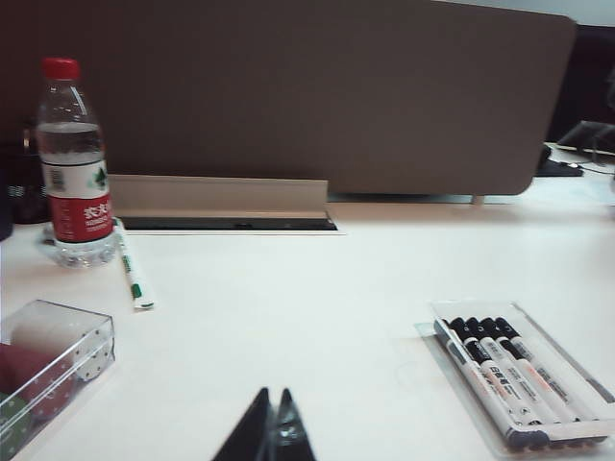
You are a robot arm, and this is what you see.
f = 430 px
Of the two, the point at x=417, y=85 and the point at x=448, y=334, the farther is the point at x=417, y=85.
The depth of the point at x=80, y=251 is fifty centimetres.
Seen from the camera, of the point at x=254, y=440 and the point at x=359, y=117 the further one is the point at x=359, y=117.
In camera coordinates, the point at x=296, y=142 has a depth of seventy-three centimetres.
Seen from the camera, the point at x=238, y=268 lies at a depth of fifty-four centimetres.
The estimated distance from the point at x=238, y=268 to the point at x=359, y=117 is thirty-five centimetres.
